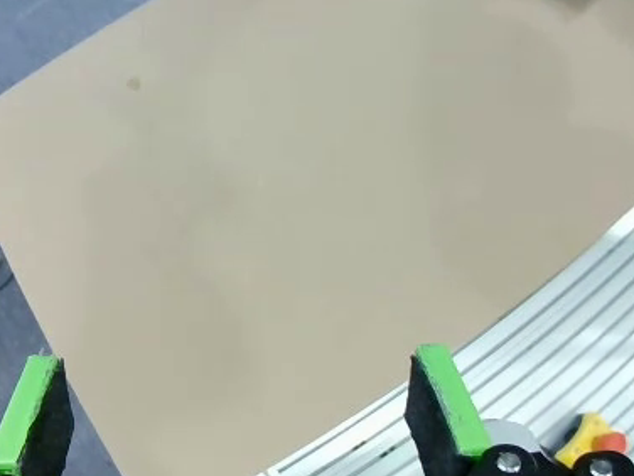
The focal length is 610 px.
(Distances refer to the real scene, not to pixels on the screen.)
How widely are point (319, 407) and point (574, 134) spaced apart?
47.0 centimetres

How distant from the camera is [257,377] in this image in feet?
2.261

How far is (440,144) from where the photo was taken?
0.744 metres

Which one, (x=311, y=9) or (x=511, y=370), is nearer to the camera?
(x=311, y=9)

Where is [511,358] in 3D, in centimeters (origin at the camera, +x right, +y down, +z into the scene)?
(27.8, 17.1, 83.1)

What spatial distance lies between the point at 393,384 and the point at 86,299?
0.377 metres

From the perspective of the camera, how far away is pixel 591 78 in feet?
2.514

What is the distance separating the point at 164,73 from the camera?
0.757 meters

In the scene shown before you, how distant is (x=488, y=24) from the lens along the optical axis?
777 mm

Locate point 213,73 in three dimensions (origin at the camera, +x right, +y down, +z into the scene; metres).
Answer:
(-0.131, -0.211, 0.758)

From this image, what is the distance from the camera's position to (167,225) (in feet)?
2.362

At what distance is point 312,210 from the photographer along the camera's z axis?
2.384 feet

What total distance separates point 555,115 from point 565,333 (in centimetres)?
31.0

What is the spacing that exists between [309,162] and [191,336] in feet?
0.821

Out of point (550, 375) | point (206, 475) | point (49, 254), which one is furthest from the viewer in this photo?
point (550, 375)

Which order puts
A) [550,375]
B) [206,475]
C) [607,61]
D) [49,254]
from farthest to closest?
[550,375] → [607,61] → [49,254] → [206,475]

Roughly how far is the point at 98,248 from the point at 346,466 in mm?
439

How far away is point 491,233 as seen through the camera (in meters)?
0.725

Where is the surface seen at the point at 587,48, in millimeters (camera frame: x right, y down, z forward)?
(386, -256, 775)

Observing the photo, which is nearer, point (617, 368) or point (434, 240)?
point (434, 240)

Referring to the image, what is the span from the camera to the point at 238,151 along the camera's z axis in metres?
0.739

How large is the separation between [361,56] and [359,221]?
8.55 inches

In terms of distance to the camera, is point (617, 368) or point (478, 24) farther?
point (617, 368)
